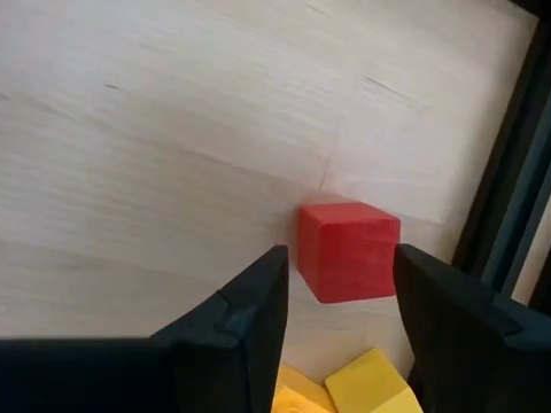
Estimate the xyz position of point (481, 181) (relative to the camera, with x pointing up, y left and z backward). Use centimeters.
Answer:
(1.1, -9.5, -16.3)

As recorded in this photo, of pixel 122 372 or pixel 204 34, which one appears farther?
pixel 204 34

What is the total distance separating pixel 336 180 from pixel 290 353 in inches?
3.12

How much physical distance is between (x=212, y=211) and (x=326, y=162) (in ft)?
0.161

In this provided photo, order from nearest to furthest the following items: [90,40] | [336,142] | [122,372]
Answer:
[122,372] < [90,40] < [336,142]

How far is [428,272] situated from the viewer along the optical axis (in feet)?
0.268

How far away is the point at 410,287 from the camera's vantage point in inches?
3.55

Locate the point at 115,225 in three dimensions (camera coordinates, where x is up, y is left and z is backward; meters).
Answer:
(-0.007, 0.058, -0.142)

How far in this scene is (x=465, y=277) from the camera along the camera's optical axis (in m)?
0.079

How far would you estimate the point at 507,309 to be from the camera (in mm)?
64

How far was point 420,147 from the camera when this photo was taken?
15.6 cm

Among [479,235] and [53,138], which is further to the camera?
[479,235]

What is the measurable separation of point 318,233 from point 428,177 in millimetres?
67

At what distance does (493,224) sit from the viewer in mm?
154

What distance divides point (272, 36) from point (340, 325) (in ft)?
0.406

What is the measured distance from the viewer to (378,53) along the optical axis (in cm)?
14.4

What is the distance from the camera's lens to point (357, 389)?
0.504 ft

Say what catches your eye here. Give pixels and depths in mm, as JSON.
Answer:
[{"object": "red cube", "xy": [348, 249], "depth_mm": 125}, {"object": "yellow block", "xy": [374, 384], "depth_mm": 153}]
